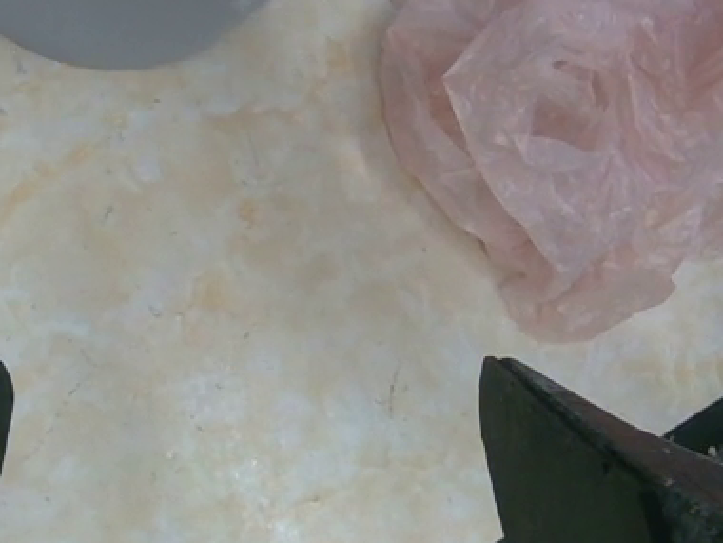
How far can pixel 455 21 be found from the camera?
456 millimetres

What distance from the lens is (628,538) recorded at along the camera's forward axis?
96 millimetres

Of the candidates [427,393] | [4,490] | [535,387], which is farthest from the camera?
[427,393]

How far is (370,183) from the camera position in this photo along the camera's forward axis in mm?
457

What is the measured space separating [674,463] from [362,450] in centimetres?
32.6

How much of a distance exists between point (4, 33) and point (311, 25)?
16.9 centimetres

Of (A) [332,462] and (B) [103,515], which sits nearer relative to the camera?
(B) [103,515]

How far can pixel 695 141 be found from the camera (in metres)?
0.45

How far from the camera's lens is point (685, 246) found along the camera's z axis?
49.7 cm

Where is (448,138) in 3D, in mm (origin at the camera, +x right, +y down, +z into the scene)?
(42, -69, 436)

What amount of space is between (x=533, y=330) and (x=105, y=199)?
0.26 metres

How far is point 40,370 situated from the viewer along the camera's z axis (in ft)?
1.15

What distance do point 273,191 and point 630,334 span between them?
243 millimetres

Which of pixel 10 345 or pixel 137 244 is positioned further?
pixel 137 244

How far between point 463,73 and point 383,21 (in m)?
0.13

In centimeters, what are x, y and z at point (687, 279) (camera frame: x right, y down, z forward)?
(20.5, 0.5, 56.0)

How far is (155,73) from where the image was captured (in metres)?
0.41

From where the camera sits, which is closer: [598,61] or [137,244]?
[137,244]

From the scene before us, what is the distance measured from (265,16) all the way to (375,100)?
78 mm

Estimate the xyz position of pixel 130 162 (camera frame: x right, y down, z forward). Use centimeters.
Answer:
(-11.4, -5.3, 39.1)

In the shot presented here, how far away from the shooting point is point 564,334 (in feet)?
1.63

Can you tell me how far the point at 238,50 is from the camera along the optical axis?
1.426 ft

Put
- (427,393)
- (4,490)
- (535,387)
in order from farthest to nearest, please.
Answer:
(427,393), (4,490), (535,387)
